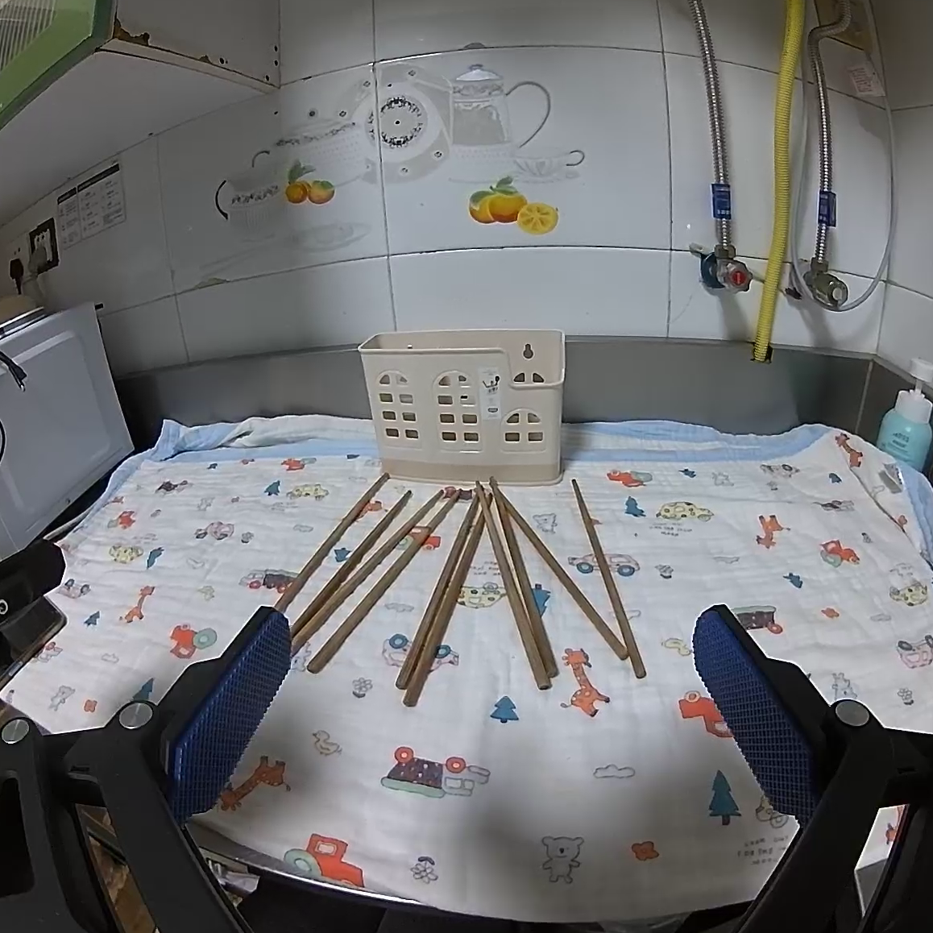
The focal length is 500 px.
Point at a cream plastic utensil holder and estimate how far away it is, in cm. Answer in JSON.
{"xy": [464, 405], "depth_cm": 46.4}
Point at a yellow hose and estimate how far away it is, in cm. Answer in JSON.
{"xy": [781, 147], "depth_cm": 37.8}
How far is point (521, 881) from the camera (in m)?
0.18
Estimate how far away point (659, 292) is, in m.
0.54
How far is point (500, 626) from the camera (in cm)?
33.6
